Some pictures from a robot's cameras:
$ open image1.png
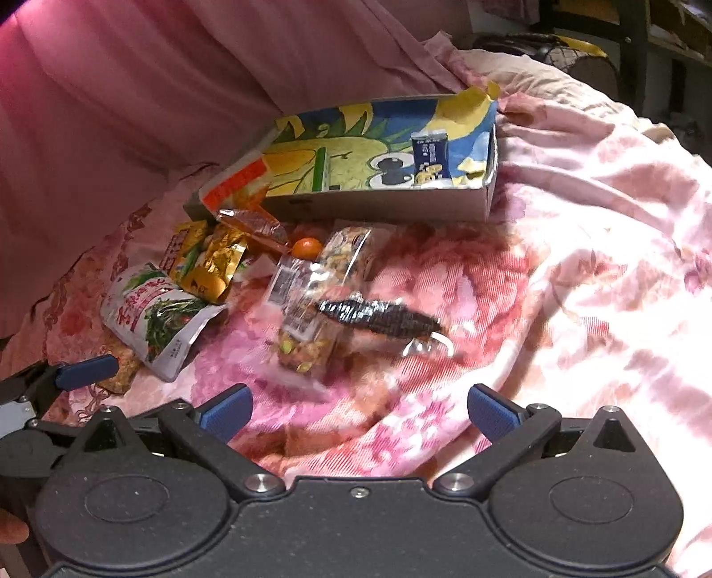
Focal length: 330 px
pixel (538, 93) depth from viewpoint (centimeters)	33.6
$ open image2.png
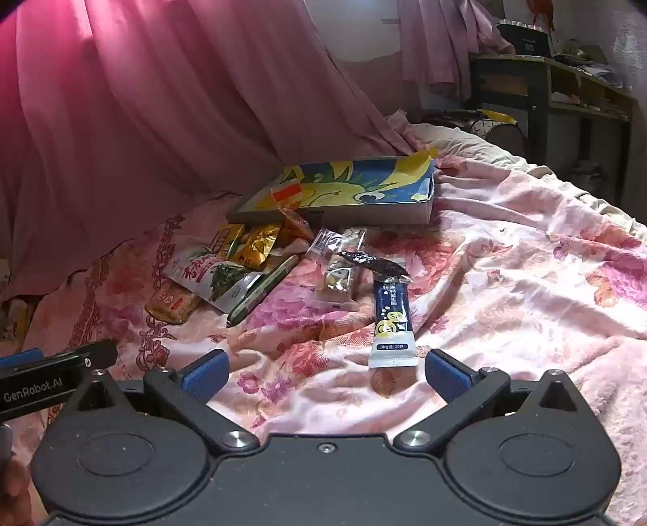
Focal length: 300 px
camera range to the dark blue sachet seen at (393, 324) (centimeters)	29.4
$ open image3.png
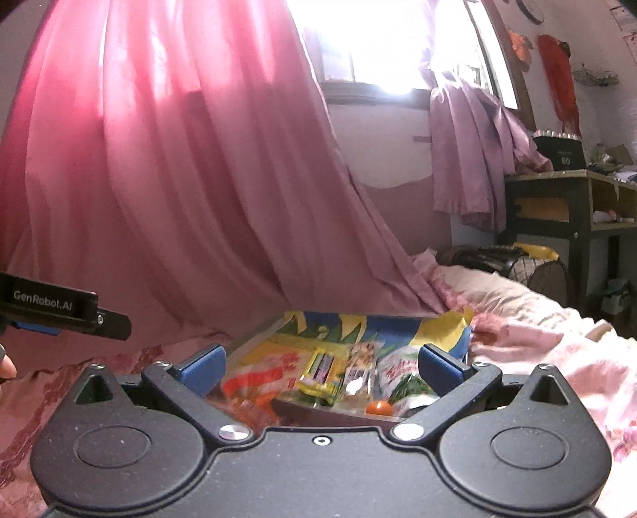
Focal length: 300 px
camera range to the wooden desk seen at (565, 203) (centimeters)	59.0
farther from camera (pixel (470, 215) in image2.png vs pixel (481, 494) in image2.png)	pixel (470, 215) in image2.png
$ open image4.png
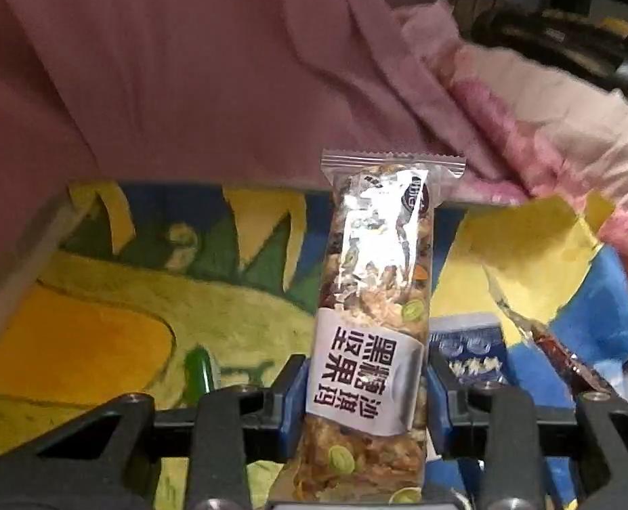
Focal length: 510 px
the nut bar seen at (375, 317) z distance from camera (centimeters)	15.0
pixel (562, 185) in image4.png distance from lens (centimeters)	32.6
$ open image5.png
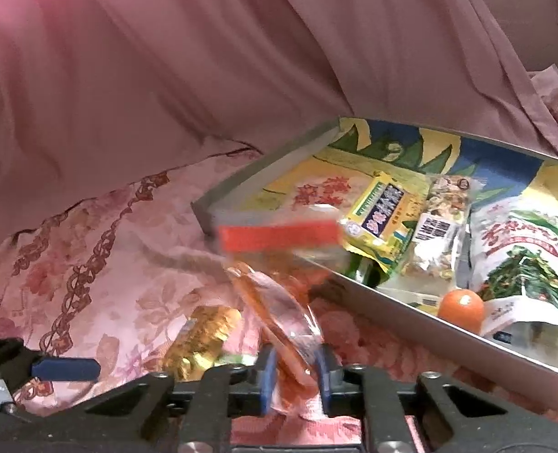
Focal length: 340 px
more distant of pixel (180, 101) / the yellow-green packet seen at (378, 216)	pixel (180, 101)
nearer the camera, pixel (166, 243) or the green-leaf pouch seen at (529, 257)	green-leaf pouch seen at (529, 257)
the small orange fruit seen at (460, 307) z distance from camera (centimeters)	16.6
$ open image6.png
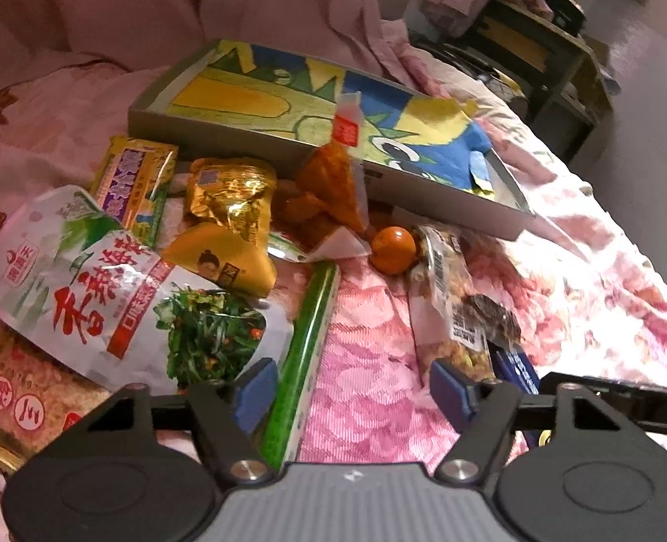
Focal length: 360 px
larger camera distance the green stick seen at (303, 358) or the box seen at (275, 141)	box
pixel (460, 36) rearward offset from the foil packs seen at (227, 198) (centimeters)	58.0
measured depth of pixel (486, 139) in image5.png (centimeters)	31.9
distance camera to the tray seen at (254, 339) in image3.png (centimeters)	51.9
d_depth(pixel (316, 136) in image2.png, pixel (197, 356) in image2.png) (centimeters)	48.2
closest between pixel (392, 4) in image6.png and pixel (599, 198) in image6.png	pixel (392, 4) in image6.png
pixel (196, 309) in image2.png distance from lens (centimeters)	38.3
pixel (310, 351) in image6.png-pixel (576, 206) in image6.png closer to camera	pixel (310, 351) in image6.png
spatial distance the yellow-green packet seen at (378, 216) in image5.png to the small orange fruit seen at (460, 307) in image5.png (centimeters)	10.4
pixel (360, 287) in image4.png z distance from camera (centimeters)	15.7
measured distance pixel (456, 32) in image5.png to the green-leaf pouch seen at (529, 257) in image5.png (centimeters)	40.0
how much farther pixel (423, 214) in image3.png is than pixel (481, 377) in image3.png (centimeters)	75.5
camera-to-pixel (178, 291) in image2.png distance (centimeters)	39.0
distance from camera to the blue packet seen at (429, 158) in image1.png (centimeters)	31.7
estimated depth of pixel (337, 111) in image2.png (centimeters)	72.7
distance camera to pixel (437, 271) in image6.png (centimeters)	23.4
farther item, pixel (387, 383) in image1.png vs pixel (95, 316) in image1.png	pixel (95, 316) in image1.png
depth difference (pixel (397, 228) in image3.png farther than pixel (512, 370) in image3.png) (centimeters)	49.0
